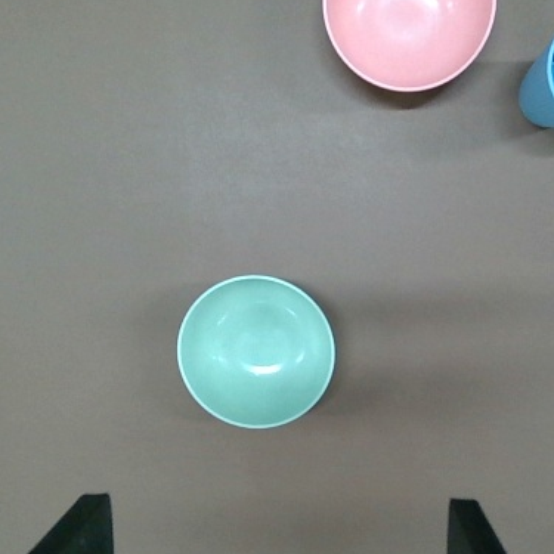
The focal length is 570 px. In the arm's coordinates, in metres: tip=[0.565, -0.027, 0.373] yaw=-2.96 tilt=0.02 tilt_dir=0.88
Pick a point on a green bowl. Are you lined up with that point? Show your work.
Green bowl: pixel (254, 337)
Going straight down, the gripper lands at: (314, 316)
Gap right in the picture ≈ -0.057 m
Gap up in the picture ≈ -0.022 m
Picture right, in the arm's axes = (cos(yaw), sin(yaw)) = (cos(-2.96), sin(-2.96)) = (-0.984, -0.181)
Picture up, in the arm's axes = (-sin(yaw), cos(yaw)) = (0.181, -0.984)
Move = gap right · picture right + gap up · picture up = -0.057 · (-0.984, -0.181) + (-0.022) · (0.181, -0.984) = (0.052, 0.032) m
New position = tip + move = (0.565, -0.027) + (0.052, 0.032) = (0.617, 0.005) m
Distance to move = √(0.052² + 0.032²) = 0.061 m
Lined up (within 0.02 m)? 0.061 ≥ 0.02, so no
